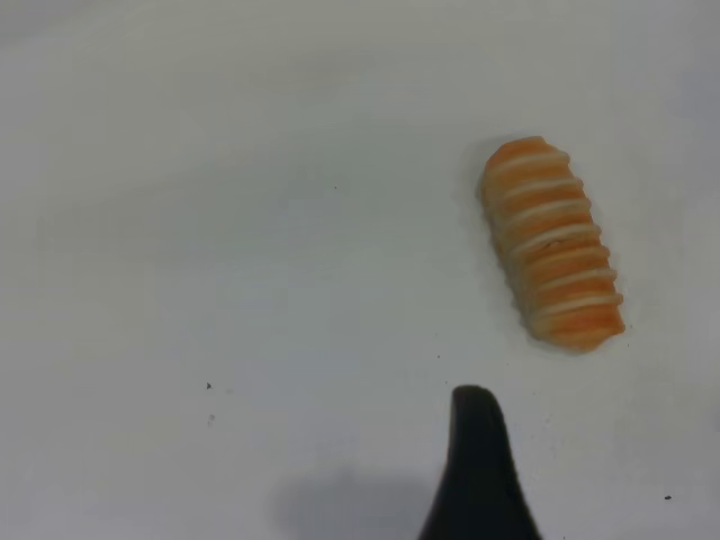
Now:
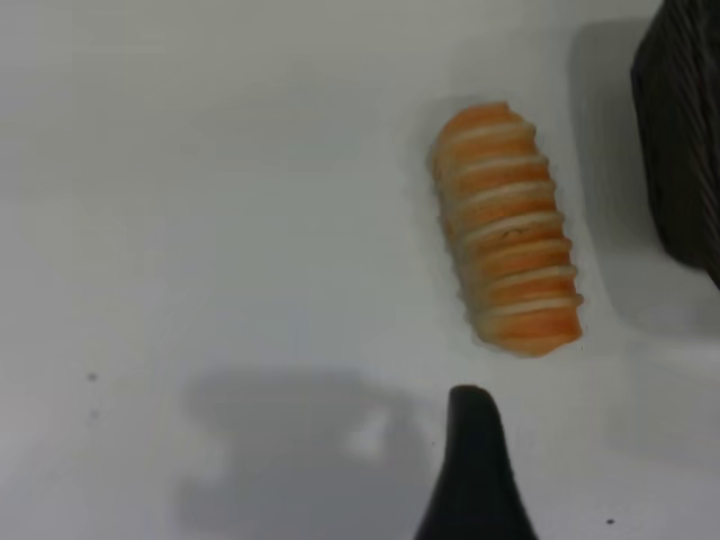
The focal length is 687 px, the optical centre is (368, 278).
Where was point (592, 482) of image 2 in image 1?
[646, 461]
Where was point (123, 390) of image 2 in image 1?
[232, 397]
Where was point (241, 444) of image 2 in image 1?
[332, 438]
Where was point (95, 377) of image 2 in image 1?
[209, 385]
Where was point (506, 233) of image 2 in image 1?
[548, 244]
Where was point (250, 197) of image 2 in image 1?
[328, 233]
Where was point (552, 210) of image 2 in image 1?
[589, 223]
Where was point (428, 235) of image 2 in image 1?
[481, 255]
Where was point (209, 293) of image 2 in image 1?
[299, 313]
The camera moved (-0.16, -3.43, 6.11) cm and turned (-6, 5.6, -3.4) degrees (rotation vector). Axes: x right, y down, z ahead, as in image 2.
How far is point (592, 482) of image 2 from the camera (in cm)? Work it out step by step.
Same point in image 1: (646, 461)
Lens distortion: small
Without the rotation = (646, 461) rotated by (6, -5.6, 3.4) degrees = (557, 394)
Disparity in y = 394 - 482 = -88 px
Pixels from centre = 394 - 278 = 116 px
Depth = (focal length · move down - pixels from centre · move ahead) / disparity = (687 · (-3.43) - 116 · 6.11) / (-88) = (-2356.41 - 708.76) / (-88) = -3065.17 / (-88) = 34.8 cm
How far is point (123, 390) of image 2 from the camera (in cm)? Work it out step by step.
Same point in image 1: (232, 397)
Lens distortion: small
Without the rotation = (232, 397) rotated by (6, -5.6, 3.4) degrees = (158, 316)
Disparity in y = 316 - 390 = -74 px
Pixels from centre = 316 - 278 = 38 px
Depth = (focal length · move down - pixels from centre · move ahead) / disparity = (687 · (-3.43) - 38 · 6.11) / (-74) = (-2356.41 - 232.18) / (-74) = -2588.59 / (-74) = 35.0 cm
